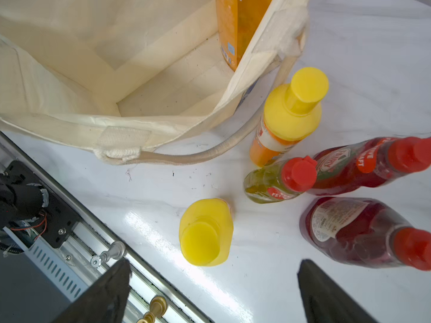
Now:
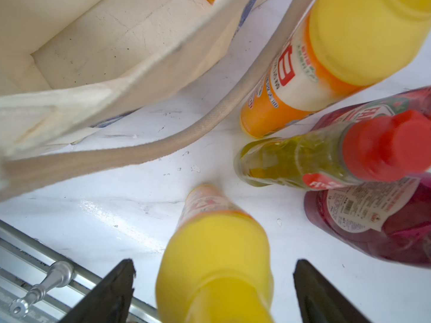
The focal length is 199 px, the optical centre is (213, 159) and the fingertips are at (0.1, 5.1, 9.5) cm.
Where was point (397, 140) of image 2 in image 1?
[293, 170]
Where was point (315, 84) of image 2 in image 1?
[271, 138]
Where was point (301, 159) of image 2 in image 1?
[266, 179]
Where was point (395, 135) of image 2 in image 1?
[292, 168]
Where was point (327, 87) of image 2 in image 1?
[276, 140]
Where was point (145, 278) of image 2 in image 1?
[172, 264]
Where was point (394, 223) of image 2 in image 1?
[343, 232]
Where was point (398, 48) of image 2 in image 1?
[299, 127]
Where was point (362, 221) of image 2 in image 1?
[327, 232]
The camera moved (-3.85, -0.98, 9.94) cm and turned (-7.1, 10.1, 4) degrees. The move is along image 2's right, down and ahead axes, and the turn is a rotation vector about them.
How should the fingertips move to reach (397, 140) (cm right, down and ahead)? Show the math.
Same point in image 1: (293, 170)
Lens distortion: small
Without the rotation = (293, 170) rotated by (7.1, -10.1, -4) degrees = (254, 141)
Shift in x = 254 - 397 = -143 px
Pixels from centre = 254 - 213 = 41 px
Depth = (focal length · move right - pixels from centre · move ahead) / shift = (199 · (-3.85) - 41 · 9.94) / (-143) = (-766.15 - 407.54) / (-143) = -1173.69 / (-143) = 8.2 cm
Right of the camera = (x - centre x) · depth / focal length = (397 - 213) · 8.2 / 199 = 7.6 cm
Down from the camera = (y - centre y) · depth / focal length = (140 - 159) · 8.2 / 199 = -0.8 cm
From the fingertips = (right, down, depth) - fingertips = (7.6, -0.8, 8.2) - (0.1, 5.1, 9.5) = (7.5, -5.9, -1.3) cm
If I closed now, would that point be between the fingertips? no
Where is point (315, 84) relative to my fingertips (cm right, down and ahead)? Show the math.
Same point in image 1: (271, 138)
Lens distortion: small
Without the rotation = (271, 138) rotated by (7.1, -10.1, -4) degrees = (233, 111)
Shift in x = 233 - 315 = -82 px
Pixels from centre = 233 - 213 = 20 px
Depth = (focal length · move right - pixels from centre · move ahead) / shift = (199 · (-3.85) - 20 · 9.94) / (-82) = (-766.15 - 198.8) / (-82) = -964.95 / (-82) = 11.8 cm
Right of the camera ≈ 6.1 cm
Down from the camera ≈ -4.1 cm
From the fingertips = (right, down, depth) - fingertips = (6.1, -4.1, 11.8) - (0.1, 5.1, 9.5) = (6.0, -9.2, 2.3) cm
If I closed now, would that point be between the fingertips? no
